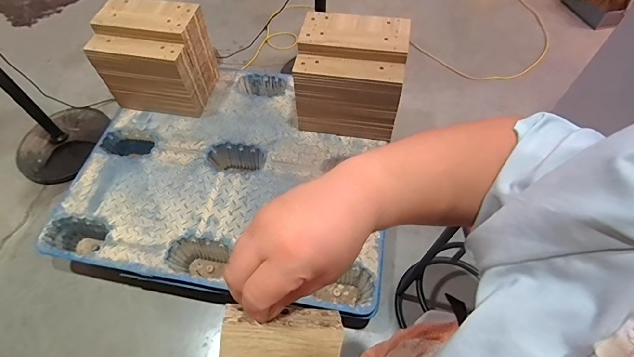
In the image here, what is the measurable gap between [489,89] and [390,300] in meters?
1.120

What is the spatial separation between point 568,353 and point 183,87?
139.9 cm

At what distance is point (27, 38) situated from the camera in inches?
77.80

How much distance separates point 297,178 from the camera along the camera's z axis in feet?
4.350

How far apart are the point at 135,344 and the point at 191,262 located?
31.3 cm

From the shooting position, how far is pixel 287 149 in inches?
55.87

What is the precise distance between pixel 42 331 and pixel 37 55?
1546 mm

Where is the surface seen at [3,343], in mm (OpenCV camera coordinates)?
(-1038, 545, 1176)

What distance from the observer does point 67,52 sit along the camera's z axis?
1998 mm

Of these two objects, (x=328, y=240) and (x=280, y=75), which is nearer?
(x=328, y=240)

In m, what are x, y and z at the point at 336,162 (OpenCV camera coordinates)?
(0.076, -0.065, 1.395)

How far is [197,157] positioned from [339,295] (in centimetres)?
73.7

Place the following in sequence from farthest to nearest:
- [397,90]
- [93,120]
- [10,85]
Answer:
[93,120] > [10,85] > [397,90]

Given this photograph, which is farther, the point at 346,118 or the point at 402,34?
the point at 346,118

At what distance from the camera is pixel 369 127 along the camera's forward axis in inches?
54.28

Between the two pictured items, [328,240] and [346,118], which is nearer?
[328,240]

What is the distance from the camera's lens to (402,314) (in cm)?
124.9

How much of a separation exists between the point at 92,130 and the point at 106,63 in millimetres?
481

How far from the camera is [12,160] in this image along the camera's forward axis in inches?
59.79

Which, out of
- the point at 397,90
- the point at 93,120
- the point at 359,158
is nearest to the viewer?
the point at 359,158

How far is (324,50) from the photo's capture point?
121.7cm

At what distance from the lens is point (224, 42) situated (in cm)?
202.1

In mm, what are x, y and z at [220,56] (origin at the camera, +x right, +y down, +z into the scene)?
(-546, -694, 1993)
